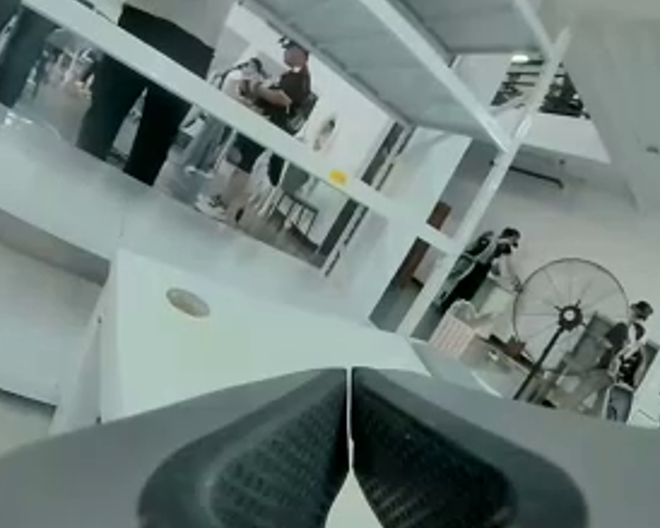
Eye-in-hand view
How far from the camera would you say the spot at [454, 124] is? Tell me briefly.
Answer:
I'd say 1.31m.
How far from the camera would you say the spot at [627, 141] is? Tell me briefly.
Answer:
I'd say 2.80m.
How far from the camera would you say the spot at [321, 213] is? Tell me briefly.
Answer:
I'd say 4.16m.
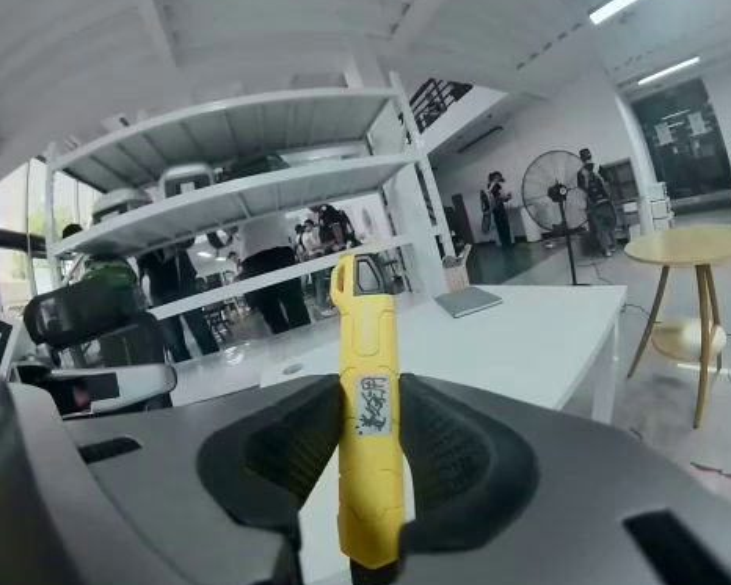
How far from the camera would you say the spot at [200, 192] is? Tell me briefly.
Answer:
I'd say 0.83m.
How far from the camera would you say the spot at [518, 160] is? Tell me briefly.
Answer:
I'd say 3.64m.
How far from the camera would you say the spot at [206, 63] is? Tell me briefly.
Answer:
I'd say 1.16m.
